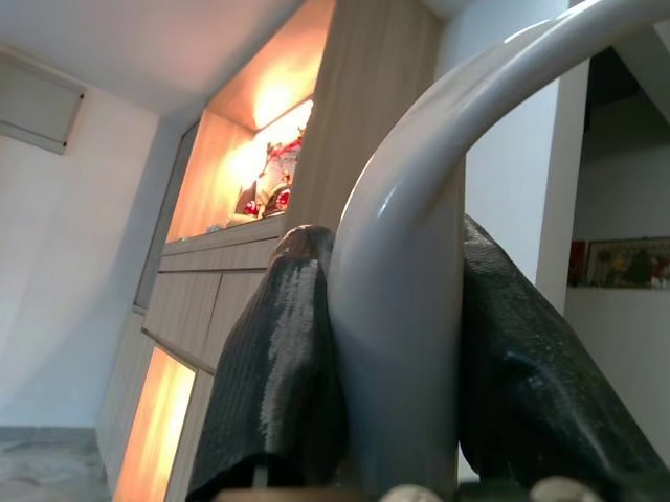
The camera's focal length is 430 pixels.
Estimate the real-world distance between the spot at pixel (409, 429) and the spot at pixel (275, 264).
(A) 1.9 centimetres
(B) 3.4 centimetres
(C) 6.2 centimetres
(B) 3.4 centimetres
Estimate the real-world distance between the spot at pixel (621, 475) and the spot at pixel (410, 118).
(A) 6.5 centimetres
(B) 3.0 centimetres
(A) 6.5 centimetres
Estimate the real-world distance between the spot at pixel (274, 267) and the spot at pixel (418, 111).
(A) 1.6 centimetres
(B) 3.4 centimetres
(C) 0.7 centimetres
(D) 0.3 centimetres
(B) 3.4 centimetres
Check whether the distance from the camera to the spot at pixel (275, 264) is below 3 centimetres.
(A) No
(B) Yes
(A) No
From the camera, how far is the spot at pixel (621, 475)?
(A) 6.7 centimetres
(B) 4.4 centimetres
(A) 6.7 centimetres
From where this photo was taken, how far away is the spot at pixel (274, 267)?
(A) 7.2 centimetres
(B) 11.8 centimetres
(A) 7.2 centimetres
